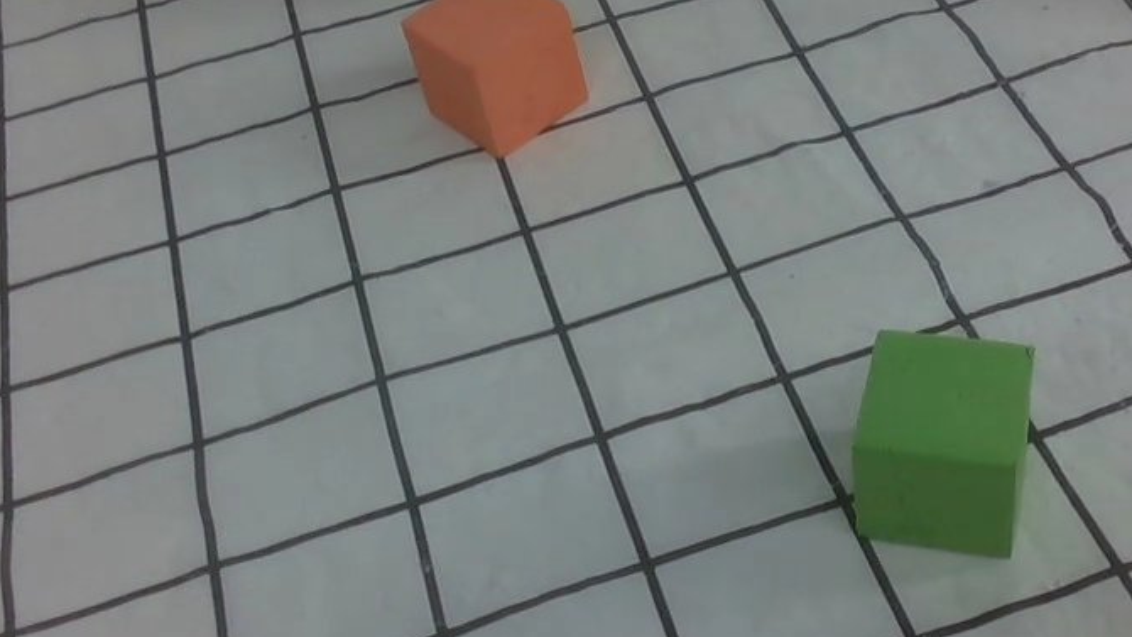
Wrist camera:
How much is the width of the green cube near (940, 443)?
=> 3.6 cm
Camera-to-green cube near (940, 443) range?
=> 32.0 cm
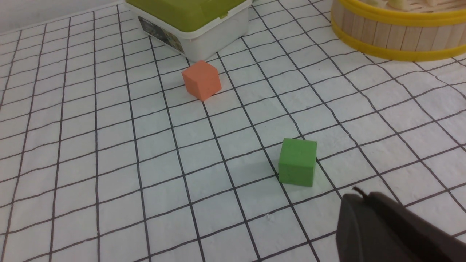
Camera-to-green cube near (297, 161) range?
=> 32.1 cm
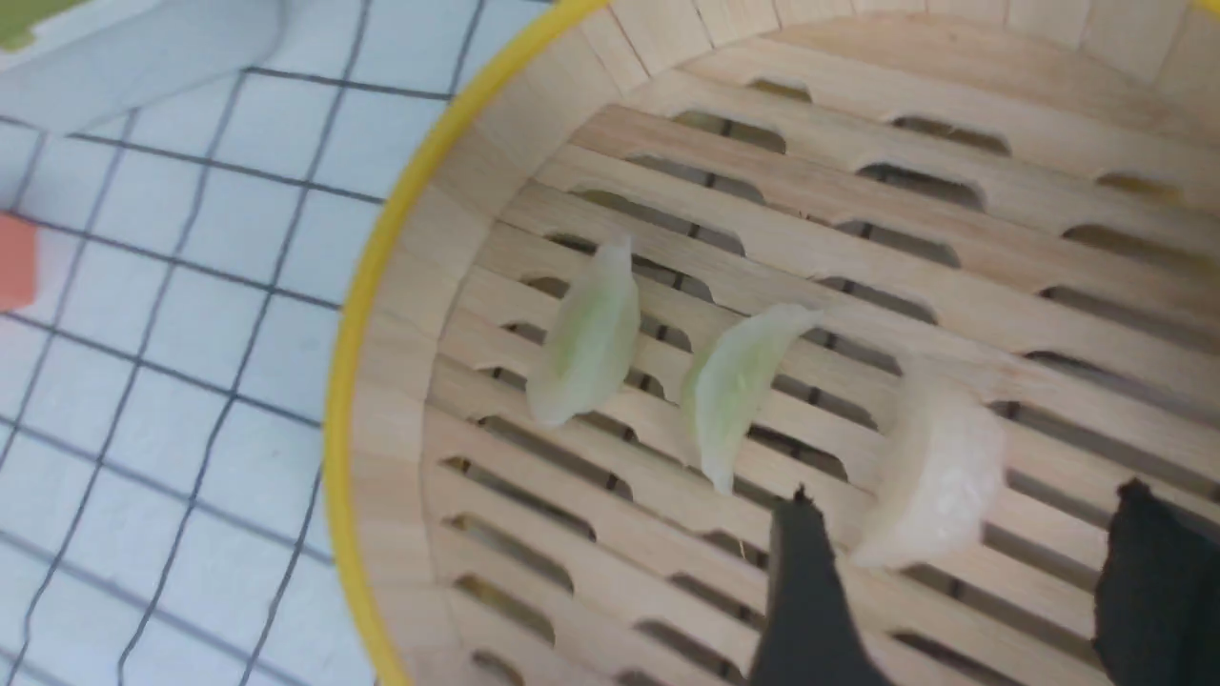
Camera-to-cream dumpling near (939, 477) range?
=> 20.0 cm
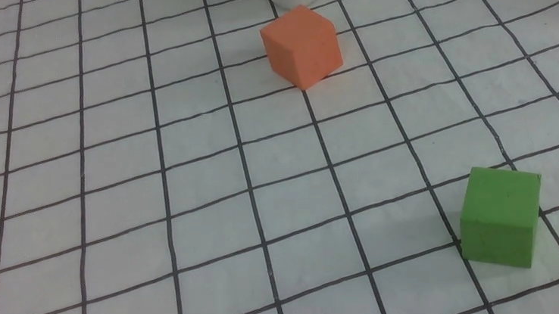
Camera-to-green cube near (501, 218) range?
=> 32.2 cm
